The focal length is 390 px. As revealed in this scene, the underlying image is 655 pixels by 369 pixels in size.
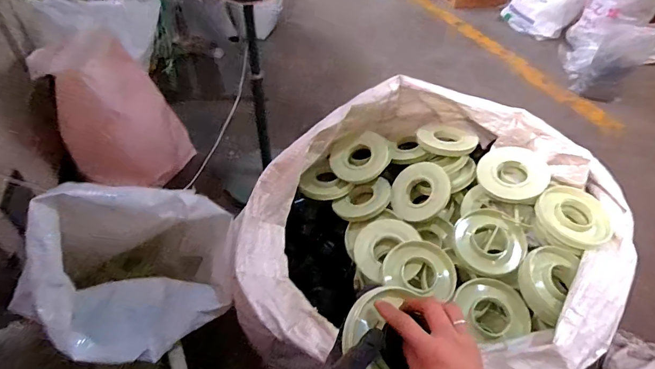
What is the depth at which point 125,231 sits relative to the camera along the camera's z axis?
3.302 feet

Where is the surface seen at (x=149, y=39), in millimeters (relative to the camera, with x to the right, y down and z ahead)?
(-601, -489, 1321)

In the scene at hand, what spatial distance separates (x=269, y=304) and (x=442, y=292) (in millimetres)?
302

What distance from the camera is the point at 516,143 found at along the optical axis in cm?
83.2

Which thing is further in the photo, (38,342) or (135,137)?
(135,137)

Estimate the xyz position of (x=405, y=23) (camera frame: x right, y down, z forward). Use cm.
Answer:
(53.4, -109.4, 264.6)

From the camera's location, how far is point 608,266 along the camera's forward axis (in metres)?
0.657

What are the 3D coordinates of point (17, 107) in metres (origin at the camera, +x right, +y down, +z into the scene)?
(-0.744, -0.185, 0.945)

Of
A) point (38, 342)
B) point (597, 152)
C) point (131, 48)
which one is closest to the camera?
point (38, 342)

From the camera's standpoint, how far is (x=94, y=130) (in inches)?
42.10

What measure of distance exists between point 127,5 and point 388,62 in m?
1.457

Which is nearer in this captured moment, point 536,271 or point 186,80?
point 536,271

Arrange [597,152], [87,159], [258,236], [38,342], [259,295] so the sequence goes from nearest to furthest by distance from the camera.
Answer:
[259,295], [258,236], [38,342], [87,159], [597,152]

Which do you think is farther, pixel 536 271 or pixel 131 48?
pixel 131 48

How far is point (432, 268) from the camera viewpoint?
71.2cm

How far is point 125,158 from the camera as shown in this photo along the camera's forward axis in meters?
1.213

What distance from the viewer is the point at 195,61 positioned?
1711 millimetres

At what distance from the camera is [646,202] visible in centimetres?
147.7

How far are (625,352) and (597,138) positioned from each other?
1.021 meters

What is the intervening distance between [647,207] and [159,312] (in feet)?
5.542

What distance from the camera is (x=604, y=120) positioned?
5.718 ft

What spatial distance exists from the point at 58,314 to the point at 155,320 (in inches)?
6.15

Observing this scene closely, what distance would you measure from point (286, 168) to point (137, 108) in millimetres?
625
